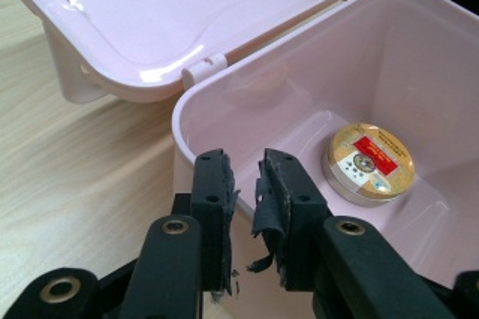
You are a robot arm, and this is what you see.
Please report the distance between the lens and the white latch seen at x=198, y=71. Measure in centimeters.
Answer: About 14.2 cm.
Ignore everything else; how wide is the round candy tin seen at x=367, y=162 (centimeters)?
Answer: I'd estimate 6.7 cm.
closer one? the round candy tin seen at x=367, y=162 / the lid seen at x=141, y=29
Answer: Should be the lid.
